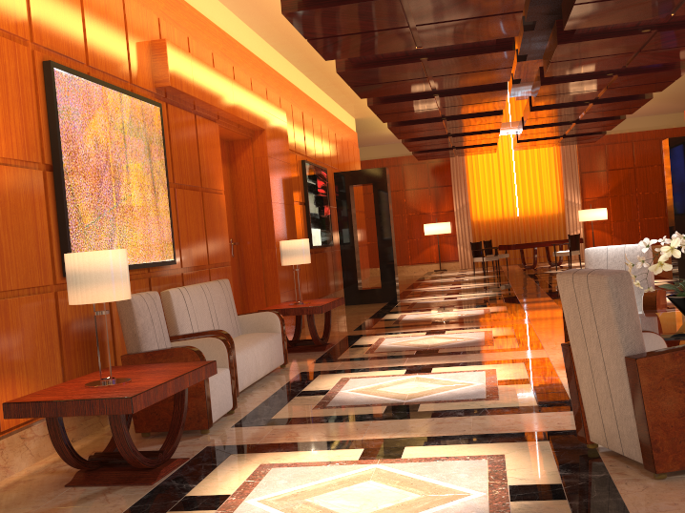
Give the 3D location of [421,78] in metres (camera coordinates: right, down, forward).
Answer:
(1.05, -2.38, 11.36)

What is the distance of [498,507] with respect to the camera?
365cm

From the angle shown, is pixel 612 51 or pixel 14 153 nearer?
pixel 14 153

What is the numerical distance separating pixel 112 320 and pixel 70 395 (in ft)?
6.76

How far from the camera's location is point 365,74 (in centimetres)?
1074

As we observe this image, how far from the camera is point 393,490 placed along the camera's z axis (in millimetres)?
4025

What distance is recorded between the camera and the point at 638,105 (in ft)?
53.0

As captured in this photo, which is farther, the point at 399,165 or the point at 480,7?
the point at 399,165

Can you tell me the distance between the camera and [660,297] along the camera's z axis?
6846 millimetres

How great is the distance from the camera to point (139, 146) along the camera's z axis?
7.02 metres

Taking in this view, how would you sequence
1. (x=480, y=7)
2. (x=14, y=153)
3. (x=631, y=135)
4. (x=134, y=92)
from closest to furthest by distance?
(x=14, y=153) < (x=134, y=92) < (x=480, y=7) < (x=631, y=135)

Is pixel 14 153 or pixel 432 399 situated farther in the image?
pixel 432 399

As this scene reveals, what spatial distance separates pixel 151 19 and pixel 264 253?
4.01 m

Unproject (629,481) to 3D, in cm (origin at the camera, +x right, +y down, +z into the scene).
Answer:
(131, 103, 388)

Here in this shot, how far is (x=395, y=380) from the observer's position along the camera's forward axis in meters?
7.09

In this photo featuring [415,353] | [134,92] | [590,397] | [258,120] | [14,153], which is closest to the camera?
[590,397]

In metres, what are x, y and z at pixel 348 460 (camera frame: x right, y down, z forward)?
(0.03, 1.12, 4.66)

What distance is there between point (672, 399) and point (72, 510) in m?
2.89

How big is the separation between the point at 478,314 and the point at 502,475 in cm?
805

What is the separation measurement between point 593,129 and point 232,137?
11620 mm

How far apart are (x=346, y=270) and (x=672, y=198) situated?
5.87 metres

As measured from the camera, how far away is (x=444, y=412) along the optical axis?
224 inches

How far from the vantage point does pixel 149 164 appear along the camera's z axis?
7.19m
